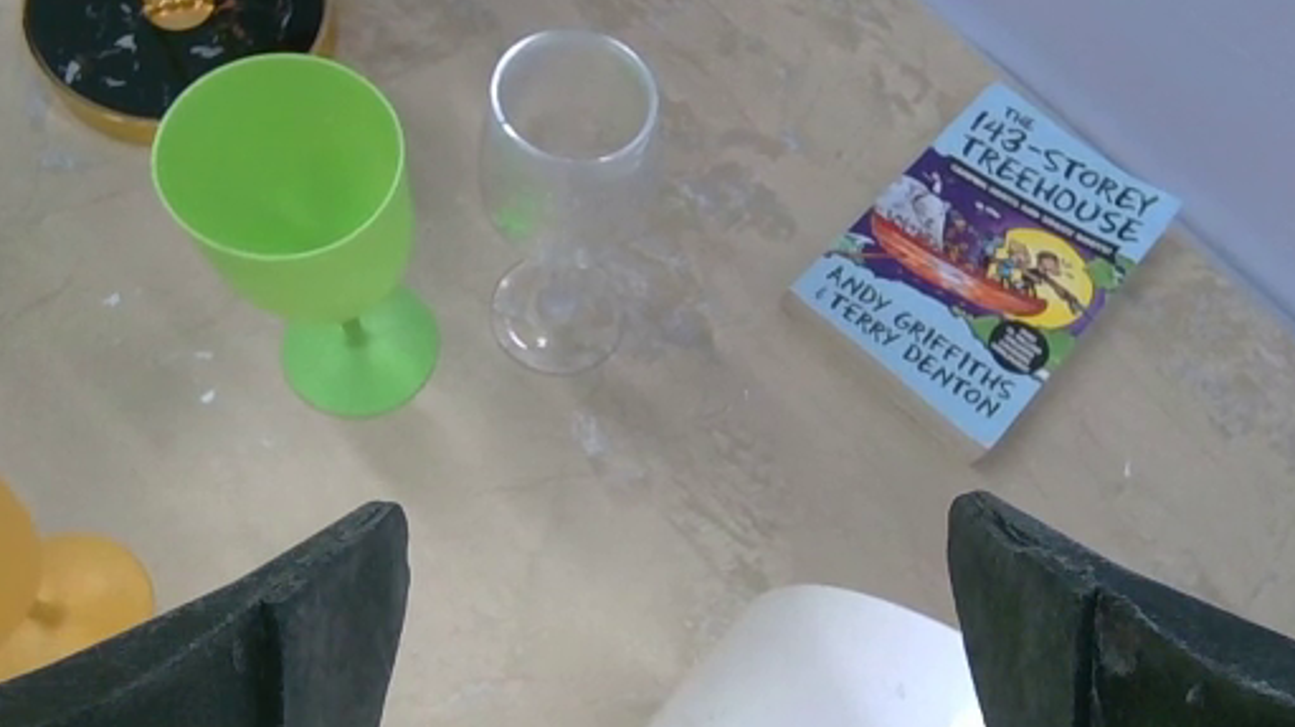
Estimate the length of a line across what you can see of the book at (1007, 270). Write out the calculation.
Physical size ~ 13.0 cm
Edge pixels: (897, 178), (1083, 334)
Size in the image = sqrt((1083 - 897)**2 + (334 - 178)**2) = 243 px
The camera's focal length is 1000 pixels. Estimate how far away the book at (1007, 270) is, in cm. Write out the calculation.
Depth = focal length * physical size / size in the image = 1000 * 13.0 / 243 = 53.5 cm
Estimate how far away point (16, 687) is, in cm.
8.4
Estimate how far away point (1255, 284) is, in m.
0.582
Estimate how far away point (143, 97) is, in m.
0.503
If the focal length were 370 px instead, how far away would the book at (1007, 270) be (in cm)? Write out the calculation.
Depth = focal length * physical size / size in the image = 370 * 13.0 / 243 = 19.8 cm
